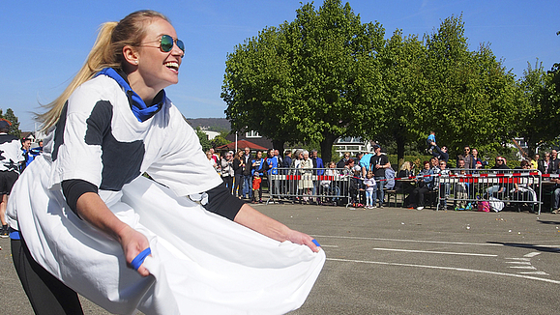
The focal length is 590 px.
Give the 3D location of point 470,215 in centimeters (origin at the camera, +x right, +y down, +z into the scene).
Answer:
(522, 160, 1598)

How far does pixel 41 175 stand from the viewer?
2.55m

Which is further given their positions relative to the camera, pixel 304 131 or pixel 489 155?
pixel 489 155

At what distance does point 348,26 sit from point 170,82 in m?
42.6

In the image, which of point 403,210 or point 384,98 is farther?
point 384,98

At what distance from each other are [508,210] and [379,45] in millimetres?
28664

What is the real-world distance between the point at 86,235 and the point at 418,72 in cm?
4418

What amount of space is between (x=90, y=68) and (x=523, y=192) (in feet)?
55.4

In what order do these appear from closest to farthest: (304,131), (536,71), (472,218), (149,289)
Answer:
(149,289) → (472,218) → (304,131) → (536,71)

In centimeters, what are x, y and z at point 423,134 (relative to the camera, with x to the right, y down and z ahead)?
(1043, -166, 4267)

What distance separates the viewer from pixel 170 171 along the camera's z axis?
2.96 metres

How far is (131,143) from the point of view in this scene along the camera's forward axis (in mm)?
2567

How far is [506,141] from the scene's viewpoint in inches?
1775

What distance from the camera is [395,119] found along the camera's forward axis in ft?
146

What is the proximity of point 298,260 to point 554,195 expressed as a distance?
16.7 m

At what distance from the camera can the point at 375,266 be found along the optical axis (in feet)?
24.5

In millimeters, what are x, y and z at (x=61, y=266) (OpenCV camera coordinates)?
(-881, 439, 2374)

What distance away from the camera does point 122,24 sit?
270cm

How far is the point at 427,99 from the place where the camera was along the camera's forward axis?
42607 millimetres

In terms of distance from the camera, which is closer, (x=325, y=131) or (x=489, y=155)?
(x=325, y=131)

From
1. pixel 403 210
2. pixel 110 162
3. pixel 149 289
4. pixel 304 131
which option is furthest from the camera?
pixel 304 131

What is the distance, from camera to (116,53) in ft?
8.79

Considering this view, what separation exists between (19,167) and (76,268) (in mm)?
9581
